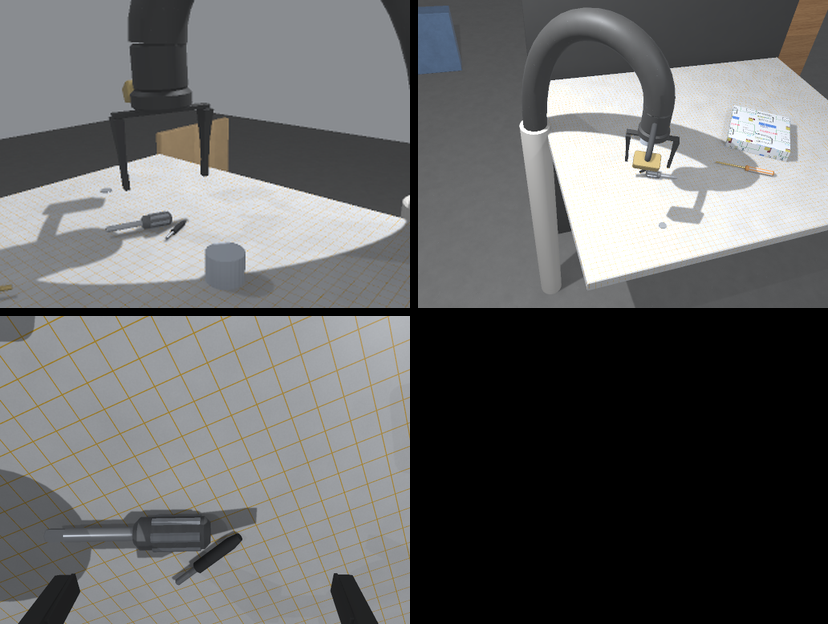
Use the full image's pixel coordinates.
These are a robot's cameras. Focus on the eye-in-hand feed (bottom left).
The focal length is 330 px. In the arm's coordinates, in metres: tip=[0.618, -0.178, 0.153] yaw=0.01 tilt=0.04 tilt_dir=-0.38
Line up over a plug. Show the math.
Plug: at (211, 557)
Spot straight below the gripper: (210, 505)
Offset right in the picture ≈ 0.000 m
Offset up in the picture ≈ -0.032 m
Picture right, in the arm's axes = (cos(yaw), sin(yaw)) = (cos(0.01), sin(0.01)) = (1.000, 0.010)
Picture up, in the arm's axes = (-sin(yaw), cos(yaw)) = (-0.010, 1.000)
Move = offset right * picture right + offset up * picture up = 0.000 * (1.000, 0.010) + (-0.032) * (-0.010, 1.000) = (0.000, -0.032) m
Goal = tip + move = (0.618, -0.178) + (0.000, -0.032) = (0.618, -0.210) m
Distance to move = sqrt(0.000^2 + (-0.032)^2) = 0.032 m
Lined up before the move (within 0.02 m)? 0.032 >= 0.02, so no
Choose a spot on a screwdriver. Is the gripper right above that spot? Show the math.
Screwdriver: at (146, 533)
Spot straight below the gripper: (210, 505)
Offset right in the picture ≈ -0.033 m
Offset up in the picture ≈ -0.007 m
Picture right, in the arm's axes = (cos(yaw), sin(yaw)) = (cos(0.01), sin(0.01)) = (1.000, 0.010)
Picture up, in the arm's axes = (-sin(yaw), cos(yaw)) = (-0.010, 1.000)
Move = offset right * picture right + offset up * picture up = -0.033 * (1.000, 0.010) + (-0.007) * (-0.010, 1.000) = (-0.033, -0.007) m
Goal = tip + move = (0.618, -0.178) + (-0.033, -0.007) = (0.585, -0.185) m
Distance to move = sqrt((-0.033)^2 + (-0.007)^2) = 0.034 m
Lined up (within 0.02 m)? 0.034 >= 0.02, so no
